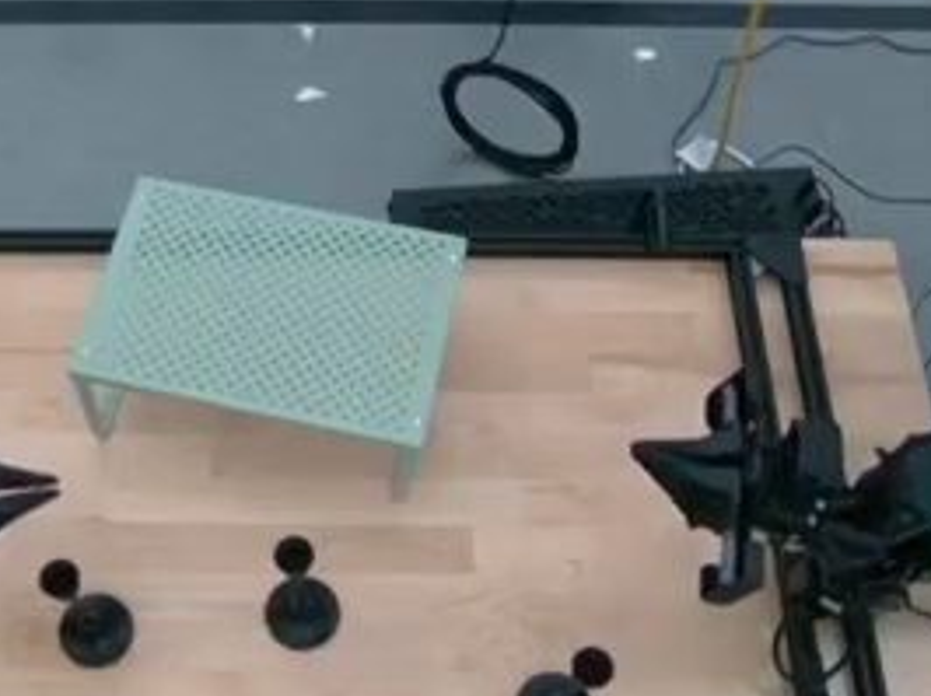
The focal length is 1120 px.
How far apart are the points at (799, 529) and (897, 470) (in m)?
0.080
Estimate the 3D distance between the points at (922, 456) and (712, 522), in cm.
14.5
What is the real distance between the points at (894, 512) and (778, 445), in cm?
8.8
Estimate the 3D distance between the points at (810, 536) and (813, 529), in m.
0.007
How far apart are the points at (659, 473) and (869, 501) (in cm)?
14.7
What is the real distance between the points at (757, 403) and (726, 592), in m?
0.149
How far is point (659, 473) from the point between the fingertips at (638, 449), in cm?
2.4
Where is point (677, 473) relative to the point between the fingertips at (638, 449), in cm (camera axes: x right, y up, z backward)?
2.6, -1.8, 0.7
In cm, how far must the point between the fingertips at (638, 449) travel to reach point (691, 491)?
5.2
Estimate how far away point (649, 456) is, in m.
0.808
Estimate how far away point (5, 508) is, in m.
0.854
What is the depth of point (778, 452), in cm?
81.9
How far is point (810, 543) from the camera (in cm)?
83.0
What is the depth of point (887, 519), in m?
0.789
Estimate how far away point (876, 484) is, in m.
0.792
